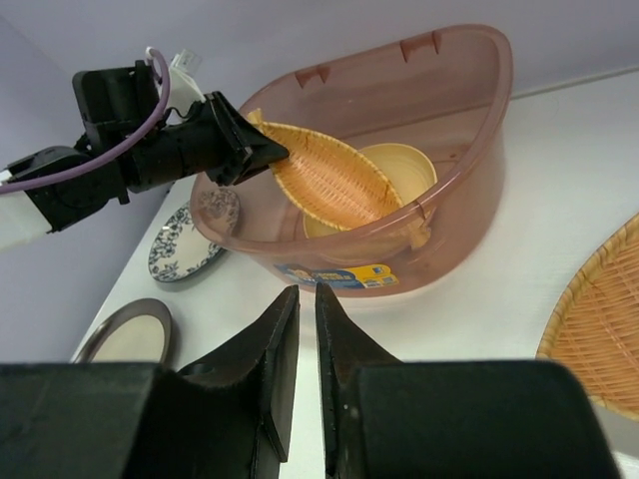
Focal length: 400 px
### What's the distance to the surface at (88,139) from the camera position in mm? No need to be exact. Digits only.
366

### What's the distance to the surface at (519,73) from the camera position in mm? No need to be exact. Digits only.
569

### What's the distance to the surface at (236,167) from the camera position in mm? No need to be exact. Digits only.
457

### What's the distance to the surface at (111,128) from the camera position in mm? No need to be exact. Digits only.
355

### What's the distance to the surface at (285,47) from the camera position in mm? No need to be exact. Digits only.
635

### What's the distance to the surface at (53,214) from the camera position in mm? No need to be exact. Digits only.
343

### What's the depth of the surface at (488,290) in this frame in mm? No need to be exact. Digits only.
425

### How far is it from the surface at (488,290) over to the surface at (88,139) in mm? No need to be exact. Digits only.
430

